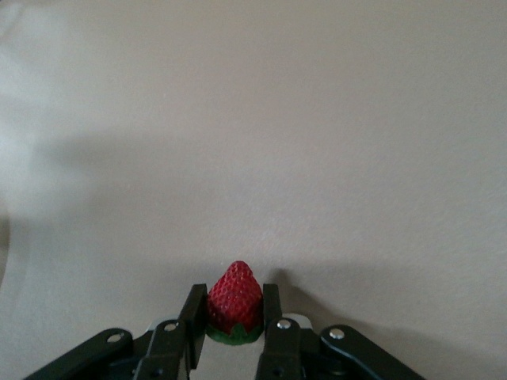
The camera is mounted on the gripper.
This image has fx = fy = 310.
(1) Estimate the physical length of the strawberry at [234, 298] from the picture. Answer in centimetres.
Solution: around 3.7 centimetres
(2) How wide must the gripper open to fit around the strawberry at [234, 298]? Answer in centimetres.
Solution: around 2.6 centimetres
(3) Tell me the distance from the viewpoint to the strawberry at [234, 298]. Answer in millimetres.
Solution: around 137 millimetres
